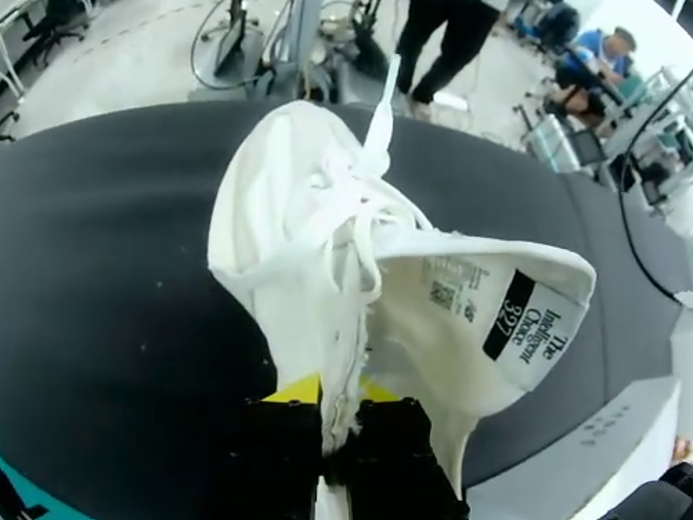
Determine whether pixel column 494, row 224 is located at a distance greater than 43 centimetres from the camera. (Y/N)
N

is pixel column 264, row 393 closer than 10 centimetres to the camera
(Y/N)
N

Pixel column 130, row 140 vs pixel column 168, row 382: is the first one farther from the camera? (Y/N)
Y

